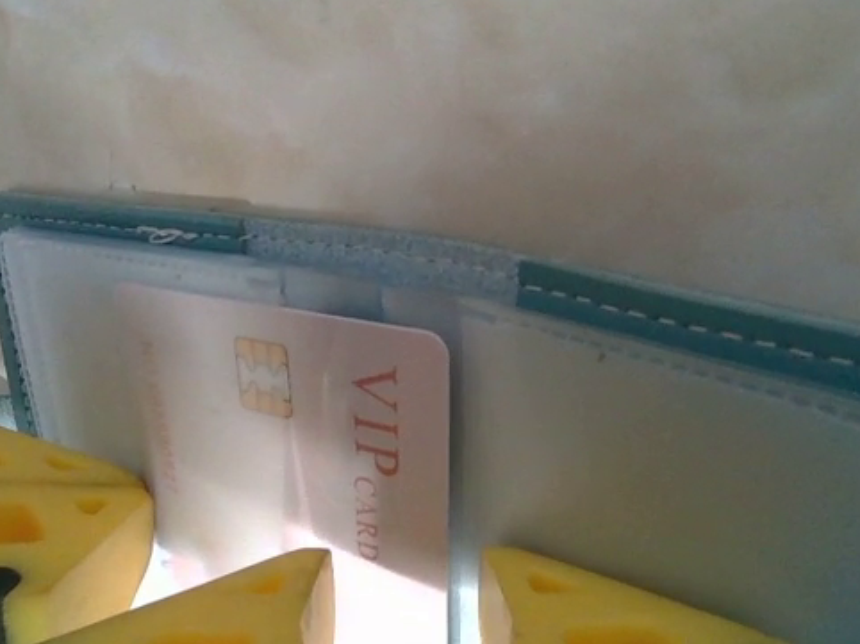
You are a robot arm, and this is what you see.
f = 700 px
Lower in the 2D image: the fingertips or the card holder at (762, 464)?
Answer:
In the 2D image, the fingertips appear lower than the card holder at (762, 464).
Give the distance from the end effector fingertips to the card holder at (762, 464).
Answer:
Around 4.6 cm, I'd say.
